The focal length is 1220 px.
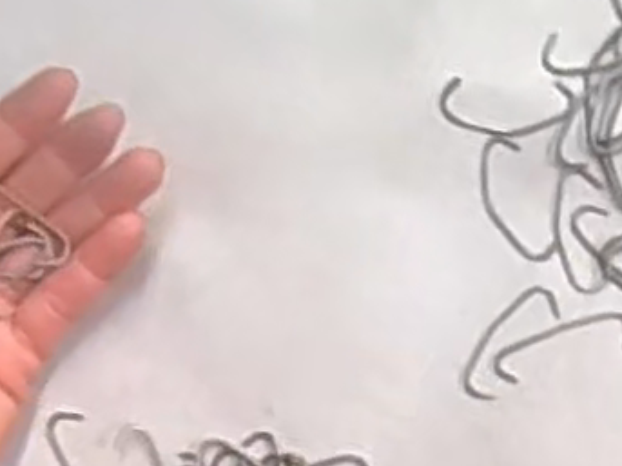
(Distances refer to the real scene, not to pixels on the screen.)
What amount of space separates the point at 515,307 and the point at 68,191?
133mm

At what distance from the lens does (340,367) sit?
1.173 ft

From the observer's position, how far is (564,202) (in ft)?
1.16

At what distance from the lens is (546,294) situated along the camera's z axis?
35.2cm

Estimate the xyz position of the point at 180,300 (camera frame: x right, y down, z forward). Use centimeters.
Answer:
(-3.9, 2.0, 36.6)

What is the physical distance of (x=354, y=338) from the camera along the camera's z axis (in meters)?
0.36

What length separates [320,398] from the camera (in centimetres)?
35.8

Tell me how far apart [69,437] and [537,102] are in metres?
0.17

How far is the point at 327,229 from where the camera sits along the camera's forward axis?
36.1 centimetres

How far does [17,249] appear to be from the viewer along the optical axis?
1.172 feet

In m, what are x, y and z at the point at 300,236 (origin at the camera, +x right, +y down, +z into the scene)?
(-0.003, 0.001, 0.362)

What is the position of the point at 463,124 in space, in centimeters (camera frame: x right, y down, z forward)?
(4.5, -3.2, 35.9)

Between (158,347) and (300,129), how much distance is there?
0.253 feet

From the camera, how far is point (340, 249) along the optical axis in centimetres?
36.1

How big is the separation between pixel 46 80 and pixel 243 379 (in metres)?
0.10

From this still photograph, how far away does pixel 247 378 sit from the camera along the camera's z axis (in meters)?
0.36

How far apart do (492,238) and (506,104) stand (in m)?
0.04

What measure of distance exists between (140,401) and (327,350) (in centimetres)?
5.7
